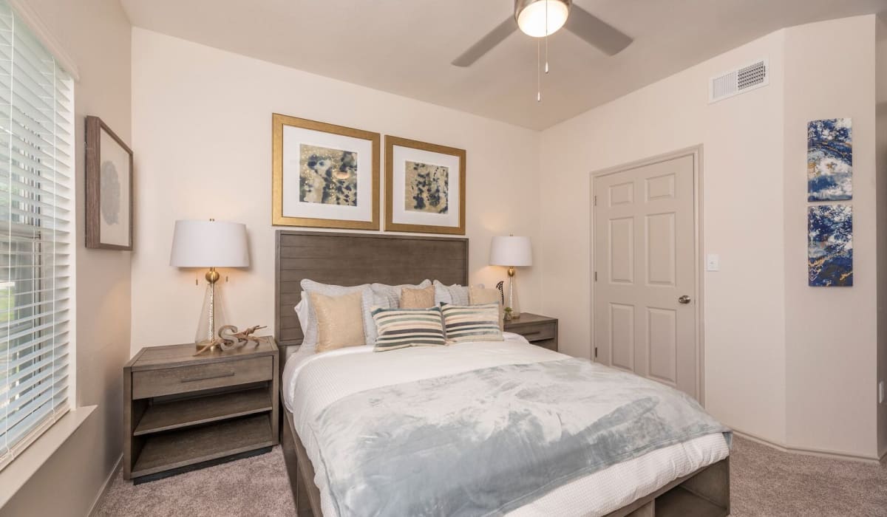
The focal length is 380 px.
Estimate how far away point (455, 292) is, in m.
2.96
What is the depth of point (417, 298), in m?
2.79
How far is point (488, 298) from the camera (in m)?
2.99
